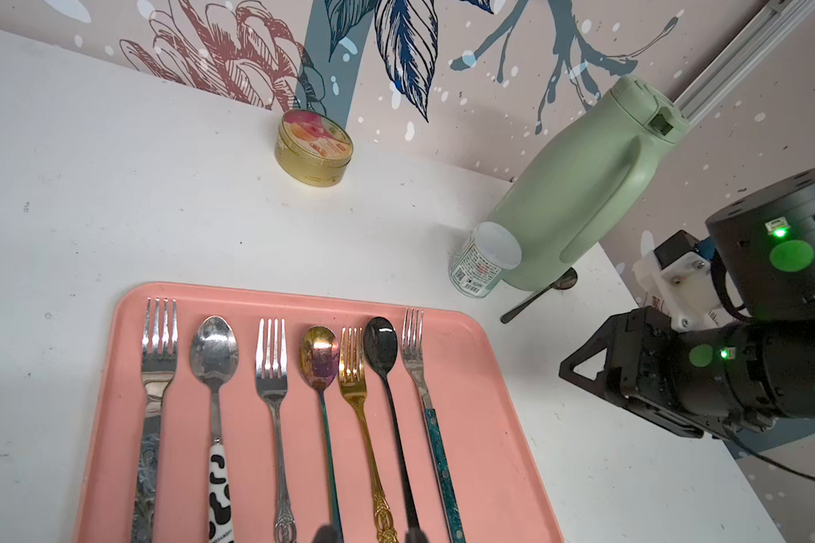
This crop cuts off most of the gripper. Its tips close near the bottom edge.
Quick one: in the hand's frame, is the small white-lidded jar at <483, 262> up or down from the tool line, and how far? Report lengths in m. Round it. It's 0.06 m down.
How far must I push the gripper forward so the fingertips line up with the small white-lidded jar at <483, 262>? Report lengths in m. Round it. 0.39 m along the approach axis.
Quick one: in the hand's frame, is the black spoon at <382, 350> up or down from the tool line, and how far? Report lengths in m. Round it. You'd move 0.11 m down.
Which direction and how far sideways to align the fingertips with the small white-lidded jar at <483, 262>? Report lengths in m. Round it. About 0.13 m right, I think.
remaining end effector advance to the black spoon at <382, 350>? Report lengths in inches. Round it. Around 11 in forward.
